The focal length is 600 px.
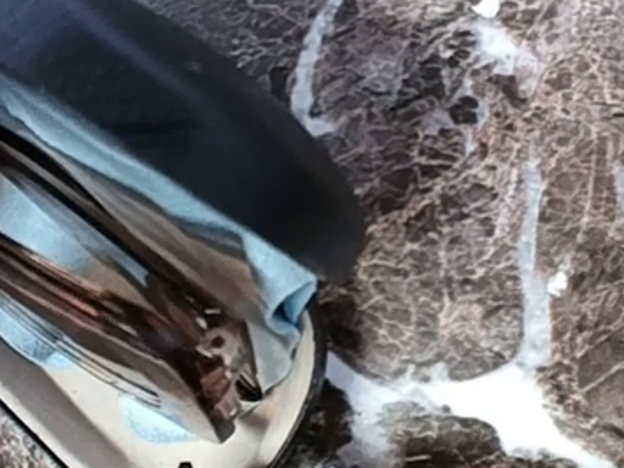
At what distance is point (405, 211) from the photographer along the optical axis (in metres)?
0.11

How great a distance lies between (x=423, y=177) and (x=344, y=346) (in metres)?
0.04

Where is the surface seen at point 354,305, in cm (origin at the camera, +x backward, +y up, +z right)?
(-11.2, -1.3, 0.8)

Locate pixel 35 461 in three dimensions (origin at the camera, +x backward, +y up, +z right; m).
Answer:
(-0.133, -0.059, -0.068)

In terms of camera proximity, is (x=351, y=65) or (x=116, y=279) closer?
(x=116, y=279)

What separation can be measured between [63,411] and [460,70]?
0.351 feet

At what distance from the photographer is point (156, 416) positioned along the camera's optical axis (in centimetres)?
10.9

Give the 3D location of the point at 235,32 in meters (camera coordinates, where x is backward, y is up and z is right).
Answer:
(-0.130, 0.046, -0.017)

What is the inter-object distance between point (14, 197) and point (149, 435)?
53 millimetres

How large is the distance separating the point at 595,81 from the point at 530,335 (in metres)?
0.05

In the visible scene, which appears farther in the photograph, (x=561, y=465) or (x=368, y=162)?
(x=368, y=162)

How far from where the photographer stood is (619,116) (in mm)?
99

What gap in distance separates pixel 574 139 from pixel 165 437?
0.311ft

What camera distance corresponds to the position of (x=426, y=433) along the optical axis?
10.4 centimetres

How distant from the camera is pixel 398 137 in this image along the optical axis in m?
0.11

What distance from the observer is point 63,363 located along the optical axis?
0.12m

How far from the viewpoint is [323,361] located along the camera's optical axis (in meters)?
0.11

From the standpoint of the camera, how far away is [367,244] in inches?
4.44

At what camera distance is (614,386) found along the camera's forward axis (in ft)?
0.31

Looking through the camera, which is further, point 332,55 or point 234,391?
point 332,55

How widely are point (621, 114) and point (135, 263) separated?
0.09 metres
